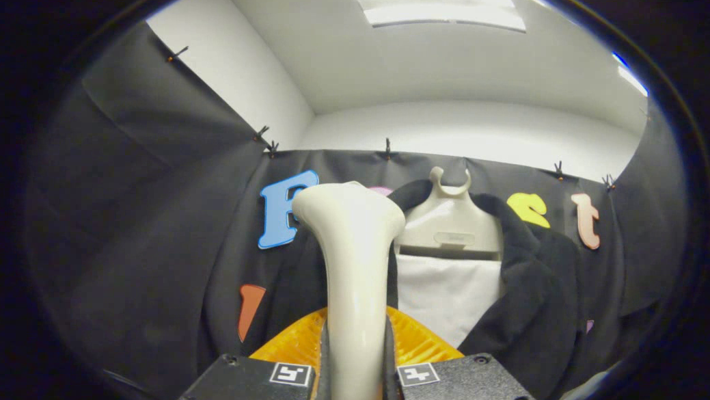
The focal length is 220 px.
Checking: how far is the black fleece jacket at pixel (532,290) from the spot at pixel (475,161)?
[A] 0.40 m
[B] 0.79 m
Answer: [B]
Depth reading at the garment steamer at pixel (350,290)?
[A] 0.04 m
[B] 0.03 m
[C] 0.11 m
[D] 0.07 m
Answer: [C]
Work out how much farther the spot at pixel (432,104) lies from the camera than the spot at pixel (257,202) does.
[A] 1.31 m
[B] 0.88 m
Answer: [B]
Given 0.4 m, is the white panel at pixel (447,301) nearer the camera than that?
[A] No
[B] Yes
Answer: [B]
